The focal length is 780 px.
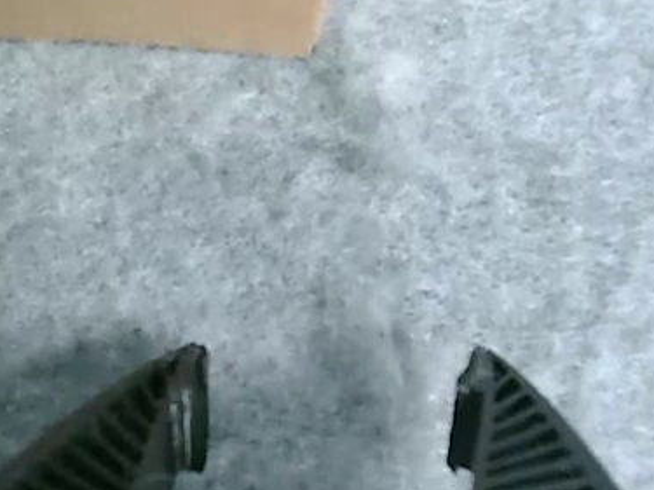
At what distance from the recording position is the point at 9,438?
131 mm

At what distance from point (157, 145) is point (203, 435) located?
0.195ft

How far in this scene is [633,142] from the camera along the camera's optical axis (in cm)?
16.2

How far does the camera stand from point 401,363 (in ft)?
0.465

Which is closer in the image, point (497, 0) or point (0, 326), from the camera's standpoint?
point (0, 326)

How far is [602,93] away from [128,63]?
0.097 m

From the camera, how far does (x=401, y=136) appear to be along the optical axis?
15.8cm

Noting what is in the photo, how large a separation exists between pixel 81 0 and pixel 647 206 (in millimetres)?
116

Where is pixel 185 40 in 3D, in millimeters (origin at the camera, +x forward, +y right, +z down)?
(158, -29, -42)

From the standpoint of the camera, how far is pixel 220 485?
13.3 centimetres

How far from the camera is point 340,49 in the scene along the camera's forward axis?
0.164 meters

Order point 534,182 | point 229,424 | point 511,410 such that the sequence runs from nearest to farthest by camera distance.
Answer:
1. point 511,410
2. point 229,424
3. point 534,182

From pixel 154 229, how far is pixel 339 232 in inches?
1.38

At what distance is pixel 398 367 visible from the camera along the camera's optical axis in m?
0.142

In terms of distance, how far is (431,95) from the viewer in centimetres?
16.2

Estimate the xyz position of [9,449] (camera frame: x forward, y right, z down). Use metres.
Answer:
(0.131, -0.054, 0.035)

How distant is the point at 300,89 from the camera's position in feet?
0.523

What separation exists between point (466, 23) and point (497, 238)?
0.160ft

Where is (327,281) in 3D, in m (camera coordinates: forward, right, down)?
(0.146, 0.000, 0.007)

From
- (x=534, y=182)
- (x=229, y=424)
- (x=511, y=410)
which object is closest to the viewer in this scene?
(x=511, y=410)

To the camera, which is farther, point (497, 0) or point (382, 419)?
point (497, 0)

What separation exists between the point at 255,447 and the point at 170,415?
1.26 inches

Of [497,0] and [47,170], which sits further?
[497,0]
